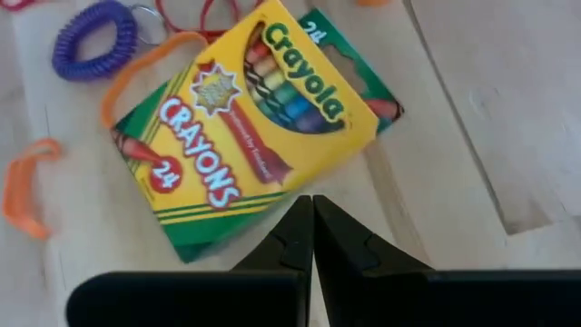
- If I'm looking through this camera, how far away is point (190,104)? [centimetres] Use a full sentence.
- Seen from the camera, point (190,104) lies at a depth of 12.5 centimetres.
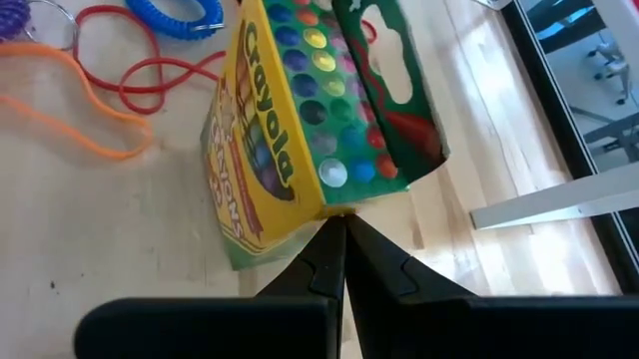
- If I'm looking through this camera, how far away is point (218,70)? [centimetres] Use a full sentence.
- Seen from the camera, point (218,70) lies at a depth of 19.6 centimetres.
